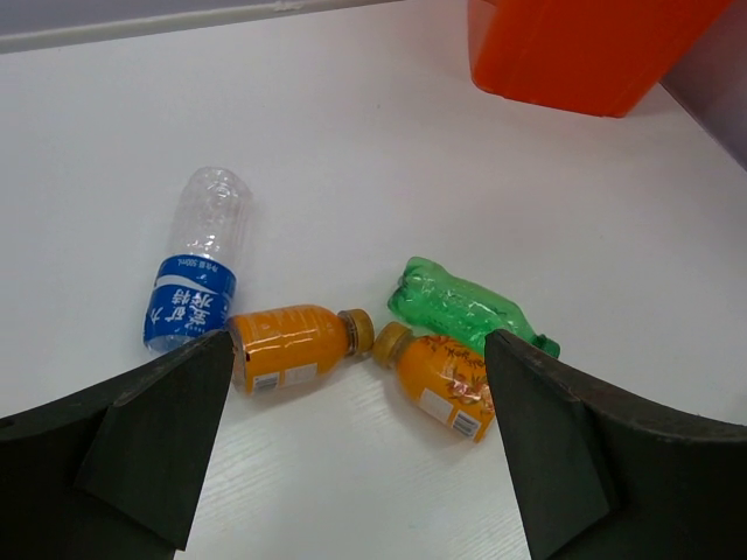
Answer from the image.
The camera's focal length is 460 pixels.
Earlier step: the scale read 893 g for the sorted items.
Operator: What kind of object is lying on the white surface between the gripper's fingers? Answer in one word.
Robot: Bottles
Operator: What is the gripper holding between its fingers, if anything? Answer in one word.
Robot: Nothing
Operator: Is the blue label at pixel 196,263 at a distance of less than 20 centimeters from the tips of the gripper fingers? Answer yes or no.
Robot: no
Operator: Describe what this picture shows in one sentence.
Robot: Several plastic bottles lie on a white surface in front of two dark gripper fingers, with part of a red-orange container at the top right.
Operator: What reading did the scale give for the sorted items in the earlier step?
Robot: The scale read 893 g.
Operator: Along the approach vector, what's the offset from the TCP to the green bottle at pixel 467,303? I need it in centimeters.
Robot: 16
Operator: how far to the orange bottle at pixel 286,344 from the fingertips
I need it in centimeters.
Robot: 20
